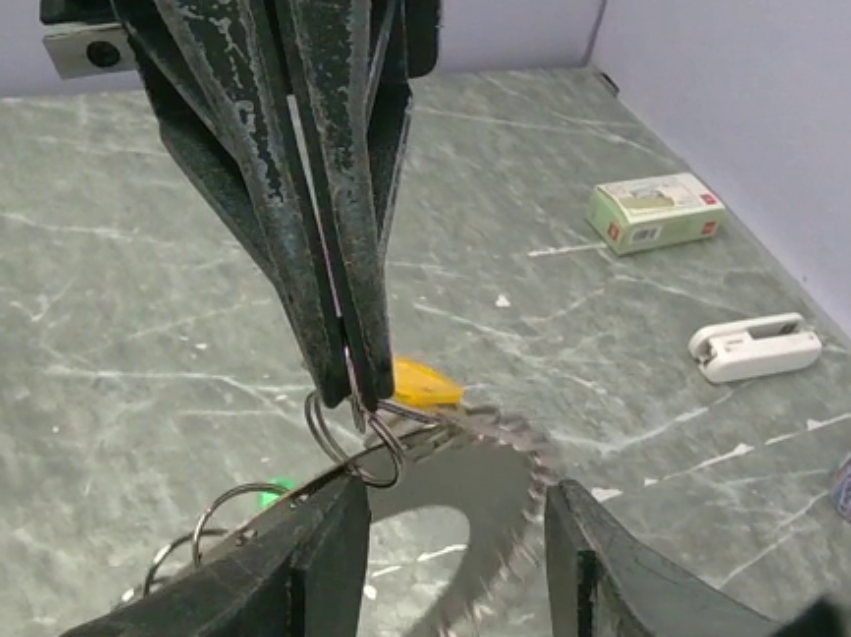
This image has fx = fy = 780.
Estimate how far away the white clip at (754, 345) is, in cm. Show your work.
Physical size ≈ 4.6 cm
Opposite edges: (750, 318), (760, 377)
Size in the image = √((760 − 750)² + (377 − 318)²) = 60 px
Distance = focal length × physical size / size in the image = 780 × 4.6 / 60 = 59.8 cm
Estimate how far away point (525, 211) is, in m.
0.677
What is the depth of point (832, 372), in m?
0.621
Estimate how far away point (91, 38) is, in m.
0.150
